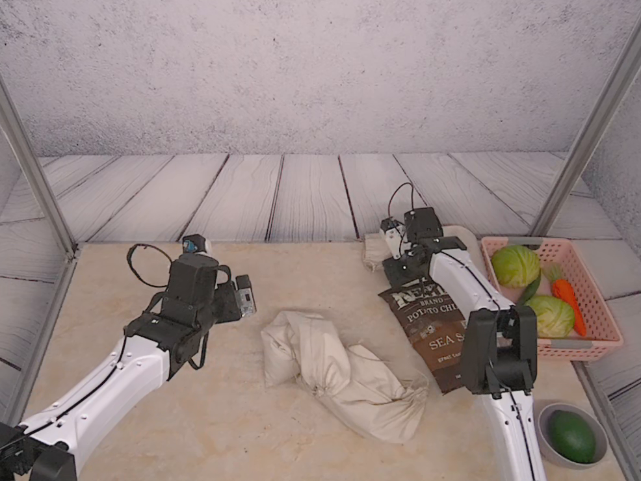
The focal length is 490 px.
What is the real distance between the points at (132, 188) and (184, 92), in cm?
27.7
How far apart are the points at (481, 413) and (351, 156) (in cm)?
60.5
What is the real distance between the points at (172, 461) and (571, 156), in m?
1.037
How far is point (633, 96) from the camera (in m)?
0.928
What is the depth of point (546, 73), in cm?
94.8
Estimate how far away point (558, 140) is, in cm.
105.9
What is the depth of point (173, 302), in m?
0.659
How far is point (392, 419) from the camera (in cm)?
86.3
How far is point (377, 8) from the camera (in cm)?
86.2
